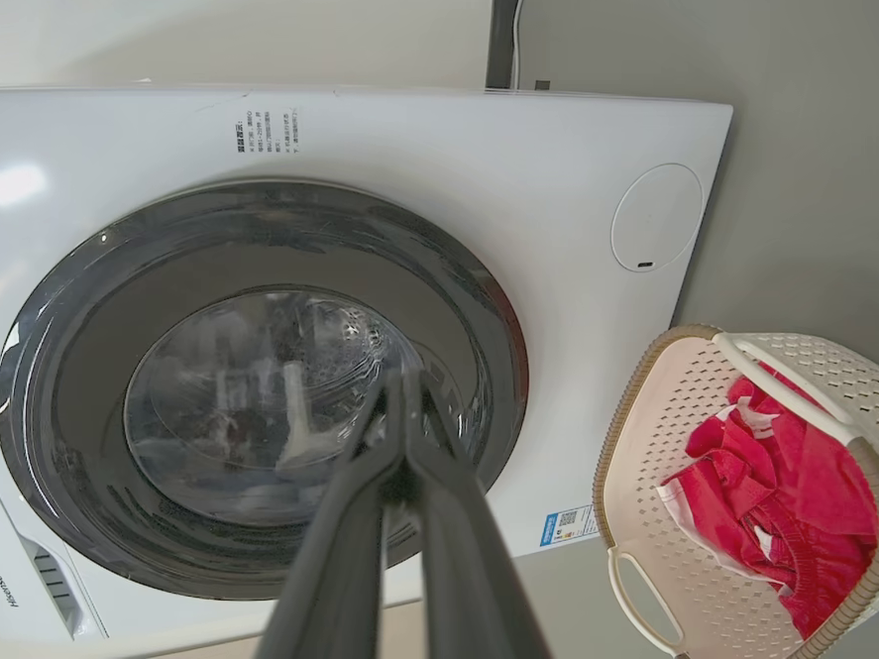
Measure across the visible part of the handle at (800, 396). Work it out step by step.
True size ≈ 11.1 cm
Edges: (716, 335), (856, 437)
Size in the image = √((856 - 716)² + (437 - 335)²) = 173 px
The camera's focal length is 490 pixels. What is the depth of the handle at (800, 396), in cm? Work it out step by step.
Distance = focal length · true size / size in the image = 490 · 11.1 / 173 = 31.4 cm
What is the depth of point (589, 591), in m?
0.839
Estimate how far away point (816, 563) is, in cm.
40.2
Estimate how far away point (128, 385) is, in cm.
42.7
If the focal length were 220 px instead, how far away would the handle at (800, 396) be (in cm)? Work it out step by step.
Distance = focal length · true size / size in the image = 220 · 11.1 / 173 = 14.1 cm
